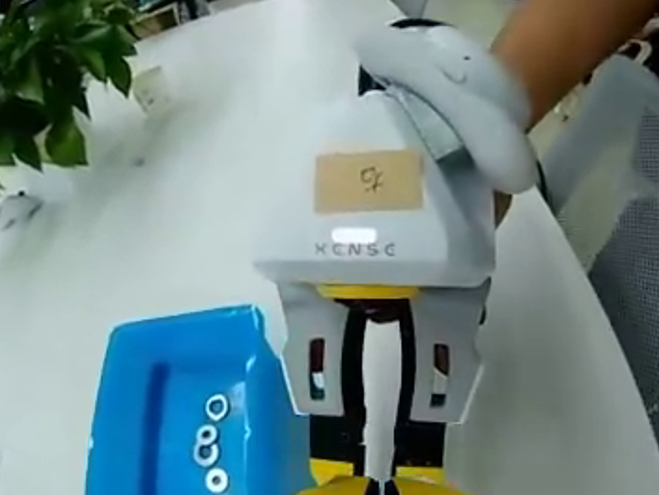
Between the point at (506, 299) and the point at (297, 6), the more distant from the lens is the point at (297, 6).
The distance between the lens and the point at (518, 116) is 86 mm.
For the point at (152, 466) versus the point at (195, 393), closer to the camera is the point at (152, 466).
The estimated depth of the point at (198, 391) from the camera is 266 mm.
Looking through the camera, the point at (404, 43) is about 90 mm away.
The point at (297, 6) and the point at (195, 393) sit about 1272 mm from each other.
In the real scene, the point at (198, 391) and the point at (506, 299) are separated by 241 mm, point to point.
